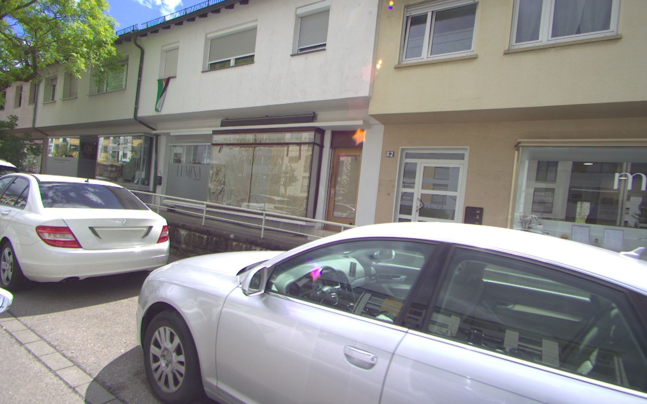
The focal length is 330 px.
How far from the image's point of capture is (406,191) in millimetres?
8416

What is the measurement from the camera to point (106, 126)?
605 inches

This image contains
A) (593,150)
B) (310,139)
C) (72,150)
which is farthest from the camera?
(72,150)

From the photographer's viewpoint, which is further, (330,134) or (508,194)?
(330,134)

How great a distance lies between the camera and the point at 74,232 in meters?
3.85

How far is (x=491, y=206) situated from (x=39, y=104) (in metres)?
22.6

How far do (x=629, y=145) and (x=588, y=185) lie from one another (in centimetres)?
766

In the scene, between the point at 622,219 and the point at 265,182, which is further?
the point at 622,219

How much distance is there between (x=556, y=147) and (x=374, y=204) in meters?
3.99

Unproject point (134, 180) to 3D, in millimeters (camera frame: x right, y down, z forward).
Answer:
(-8522, -1318, 14847)

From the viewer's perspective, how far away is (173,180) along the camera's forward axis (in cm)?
1245

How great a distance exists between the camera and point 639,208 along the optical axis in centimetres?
1076

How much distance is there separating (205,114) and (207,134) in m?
0.68

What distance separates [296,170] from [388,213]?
2876mm

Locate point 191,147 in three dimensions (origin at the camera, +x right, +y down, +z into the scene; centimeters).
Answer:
(-531, -243, 1328)

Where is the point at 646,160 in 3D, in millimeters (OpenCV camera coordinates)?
(5445, -827, 5630)

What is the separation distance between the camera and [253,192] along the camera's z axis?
10274 mm

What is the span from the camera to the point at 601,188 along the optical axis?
11.3 metres

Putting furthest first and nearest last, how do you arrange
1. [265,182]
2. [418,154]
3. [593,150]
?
[265,182], [418,154], [593,150]

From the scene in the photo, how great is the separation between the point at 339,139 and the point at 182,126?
22.9 feet

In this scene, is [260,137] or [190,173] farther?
[190,173]

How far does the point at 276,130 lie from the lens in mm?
9895

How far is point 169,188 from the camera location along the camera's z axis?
41.3 feet
